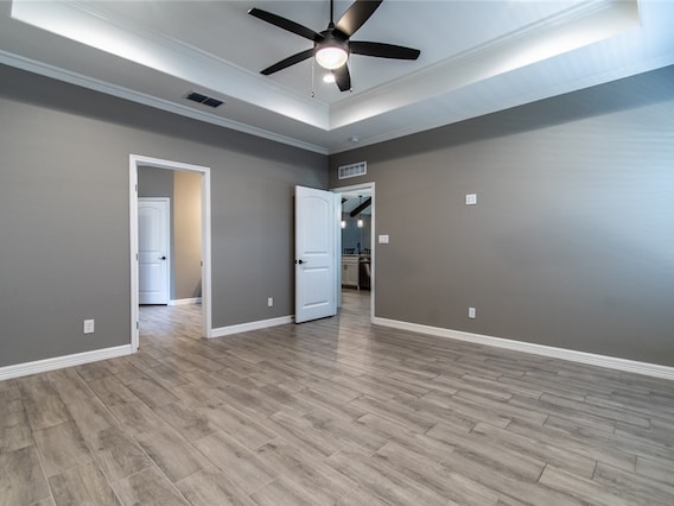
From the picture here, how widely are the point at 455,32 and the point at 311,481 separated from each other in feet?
12.2

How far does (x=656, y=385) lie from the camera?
2886 millimetres

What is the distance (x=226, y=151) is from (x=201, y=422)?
3.45 m

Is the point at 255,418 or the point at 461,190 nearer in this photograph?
the point at 255,418

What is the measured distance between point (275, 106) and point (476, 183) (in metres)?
2.71

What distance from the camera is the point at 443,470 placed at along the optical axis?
176 cm

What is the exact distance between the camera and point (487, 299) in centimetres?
408

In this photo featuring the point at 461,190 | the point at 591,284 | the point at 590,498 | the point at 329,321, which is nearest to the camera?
the point at 590,498

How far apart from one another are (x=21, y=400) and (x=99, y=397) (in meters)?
0.55

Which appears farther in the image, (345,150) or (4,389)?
(345,150)

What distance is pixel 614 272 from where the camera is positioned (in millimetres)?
3292

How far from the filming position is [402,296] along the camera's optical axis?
15.9 ft

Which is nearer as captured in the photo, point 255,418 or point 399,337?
point 255,418

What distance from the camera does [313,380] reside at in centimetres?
294

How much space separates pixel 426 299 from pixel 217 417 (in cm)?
316

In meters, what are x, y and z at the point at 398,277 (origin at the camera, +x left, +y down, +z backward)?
(-0.91, 0.36, -4.93)

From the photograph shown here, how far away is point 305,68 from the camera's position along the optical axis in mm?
3636

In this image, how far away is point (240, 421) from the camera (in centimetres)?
224

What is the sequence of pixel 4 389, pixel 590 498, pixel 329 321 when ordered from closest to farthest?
pixel 590 498 < pixel 4 389 < pixel 329 321

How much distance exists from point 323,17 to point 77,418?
366cm

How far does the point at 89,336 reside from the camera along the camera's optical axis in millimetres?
3340

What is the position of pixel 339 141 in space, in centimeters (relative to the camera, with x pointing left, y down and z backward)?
(-4, -179, -533)

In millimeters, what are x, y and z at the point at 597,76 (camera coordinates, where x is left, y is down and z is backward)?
(-2572, -1742, -3295)
